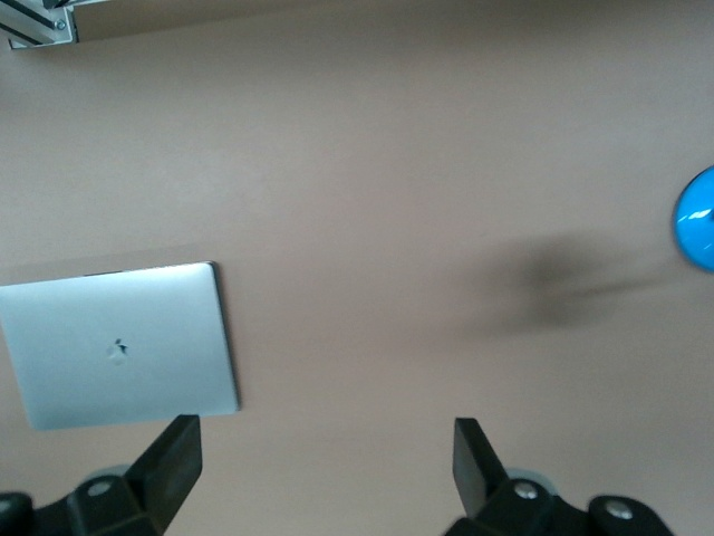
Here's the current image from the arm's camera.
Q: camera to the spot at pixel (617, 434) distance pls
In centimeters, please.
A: 58.4 cm
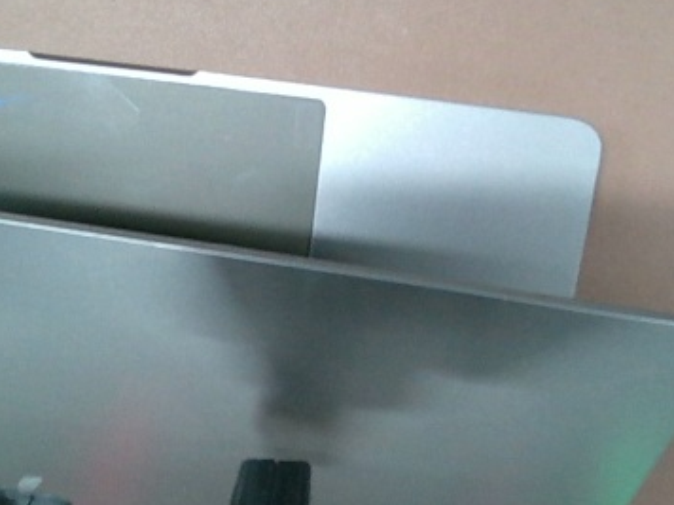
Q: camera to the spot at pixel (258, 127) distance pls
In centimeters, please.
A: 22.7 cm
